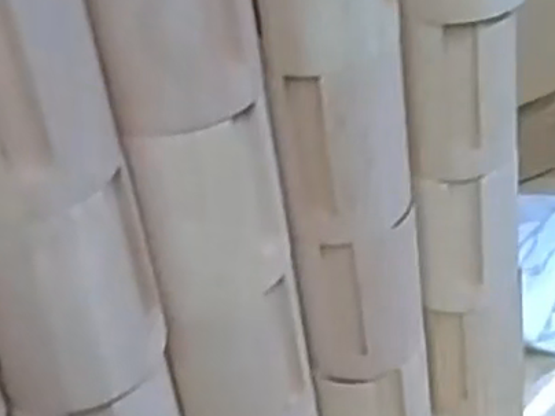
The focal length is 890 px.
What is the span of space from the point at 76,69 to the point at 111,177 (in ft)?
0.165

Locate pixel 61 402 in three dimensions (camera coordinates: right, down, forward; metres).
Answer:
(-0.093, 0.085, 0.403)

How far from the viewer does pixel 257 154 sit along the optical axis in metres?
0.418

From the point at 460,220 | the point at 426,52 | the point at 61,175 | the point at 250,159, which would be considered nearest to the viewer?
the point at 61,175

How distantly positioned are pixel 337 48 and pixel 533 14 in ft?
1.249

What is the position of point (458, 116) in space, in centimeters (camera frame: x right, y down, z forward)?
(10.0, -5.1, 48.4)

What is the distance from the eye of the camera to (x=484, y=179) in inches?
19.94

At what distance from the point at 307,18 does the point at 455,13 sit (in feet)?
0.294

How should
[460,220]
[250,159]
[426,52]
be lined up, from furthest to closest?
[460,220], [426,52], [250,159]

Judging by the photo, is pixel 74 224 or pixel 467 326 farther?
pixel 467 326

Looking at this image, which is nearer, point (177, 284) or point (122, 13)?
point (122, 13)

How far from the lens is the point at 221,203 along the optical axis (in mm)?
419

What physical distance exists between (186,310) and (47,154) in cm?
13.2

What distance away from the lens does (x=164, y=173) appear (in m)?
0.400

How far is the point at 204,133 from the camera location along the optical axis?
0.396 metres

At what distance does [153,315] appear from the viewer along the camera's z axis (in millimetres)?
424

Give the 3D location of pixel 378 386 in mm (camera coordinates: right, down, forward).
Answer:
(60, 105, 526)

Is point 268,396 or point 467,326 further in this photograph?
point 467,326

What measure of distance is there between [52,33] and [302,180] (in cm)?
16.4

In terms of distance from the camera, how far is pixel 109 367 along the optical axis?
15.69 inches

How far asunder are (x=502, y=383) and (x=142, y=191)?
316 mm

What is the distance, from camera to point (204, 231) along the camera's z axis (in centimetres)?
42.5

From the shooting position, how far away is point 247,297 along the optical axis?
0.450m
